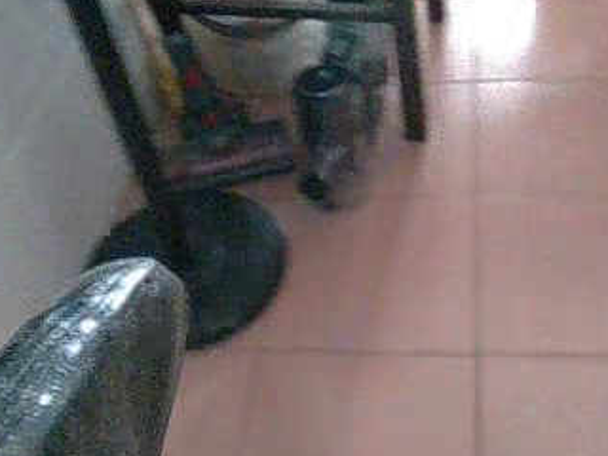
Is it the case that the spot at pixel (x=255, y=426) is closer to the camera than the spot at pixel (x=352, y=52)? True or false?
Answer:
True
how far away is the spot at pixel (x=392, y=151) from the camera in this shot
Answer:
~118.9 centimeters
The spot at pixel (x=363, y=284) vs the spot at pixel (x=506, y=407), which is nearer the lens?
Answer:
The spot at pixel (x=506, y=407)
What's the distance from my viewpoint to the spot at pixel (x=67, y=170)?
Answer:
~103.5 centimeters
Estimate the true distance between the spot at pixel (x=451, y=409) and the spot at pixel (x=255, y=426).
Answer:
~23.2 centimeters
